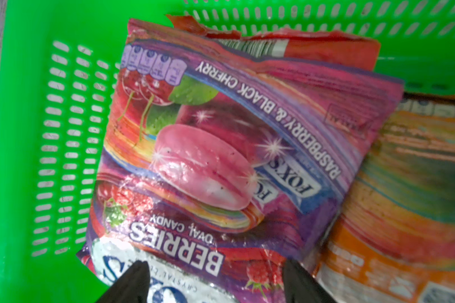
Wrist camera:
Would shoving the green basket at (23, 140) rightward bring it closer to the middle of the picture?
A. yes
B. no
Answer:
A
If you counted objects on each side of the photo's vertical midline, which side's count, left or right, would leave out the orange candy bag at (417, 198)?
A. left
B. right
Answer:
A
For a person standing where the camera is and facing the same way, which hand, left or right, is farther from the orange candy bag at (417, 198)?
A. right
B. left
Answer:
B
